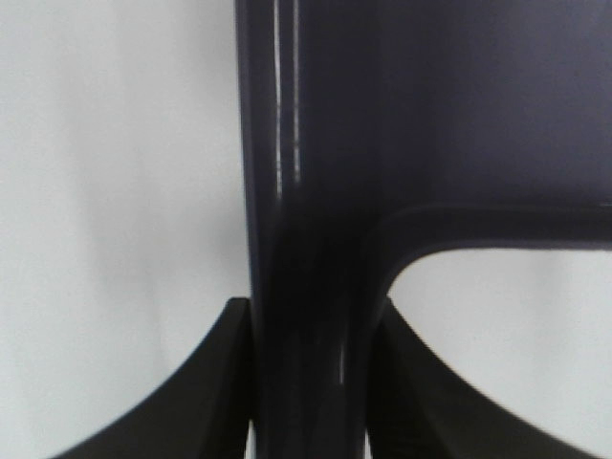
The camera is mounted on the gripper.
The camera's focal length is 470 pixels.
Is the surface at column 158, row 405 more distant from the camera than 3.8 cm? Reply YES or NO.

YES

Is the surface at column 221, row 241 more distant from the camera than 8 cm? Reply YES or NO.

YES

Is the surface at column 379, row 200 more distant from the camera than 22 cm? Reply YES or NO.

NO

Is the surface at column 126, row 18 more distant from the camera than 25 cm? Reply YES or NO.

NO

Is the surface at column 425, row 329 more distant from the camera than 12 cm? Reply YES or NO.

YES

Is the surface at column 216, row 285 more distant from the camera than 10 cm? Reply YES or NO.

YES

